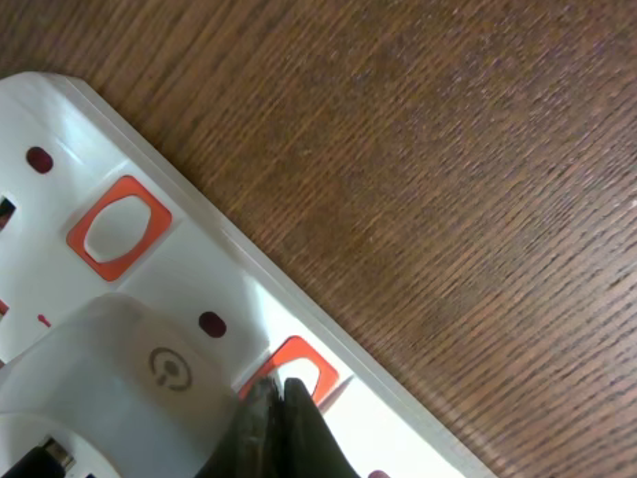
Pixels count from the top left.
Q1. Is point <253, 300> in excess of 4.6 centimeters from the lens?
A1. yes

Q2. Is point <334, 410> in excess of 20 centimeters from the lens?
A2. no

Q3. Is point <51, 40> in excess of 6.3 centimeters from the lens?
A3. yes

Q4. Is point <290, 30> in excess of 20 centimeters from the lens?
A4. no

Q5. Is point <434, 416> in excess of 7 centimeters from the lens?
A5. yes

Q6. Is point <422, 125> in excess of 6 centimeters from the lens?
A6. yes

